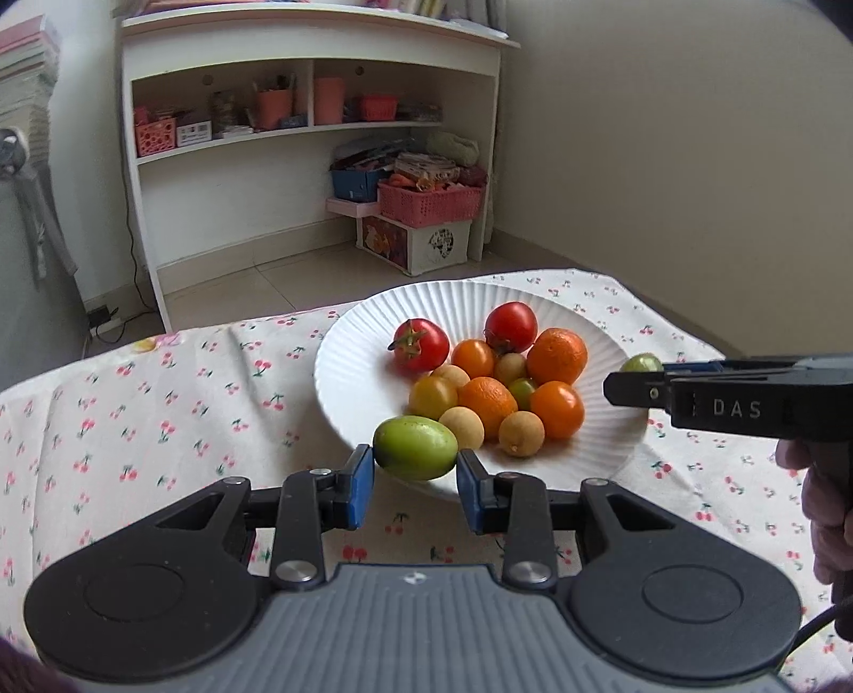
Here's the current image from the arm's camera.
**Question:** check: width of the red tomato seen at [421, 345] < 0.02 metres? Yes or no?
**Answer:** No

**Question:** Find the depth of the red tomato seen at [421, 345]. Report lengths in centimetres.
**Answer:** 24.9 centimetres

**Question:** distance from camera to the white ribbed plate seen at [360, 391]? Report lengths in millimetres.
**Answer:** 234 millimetres

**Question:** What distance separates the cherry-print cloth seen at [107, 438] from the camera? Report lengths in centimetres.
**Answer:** 21.5 centimetres

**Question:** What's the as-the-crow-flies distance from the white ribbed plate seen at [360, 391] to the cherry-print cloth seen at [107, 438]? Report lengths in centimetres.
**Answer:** 18.8 centimetres

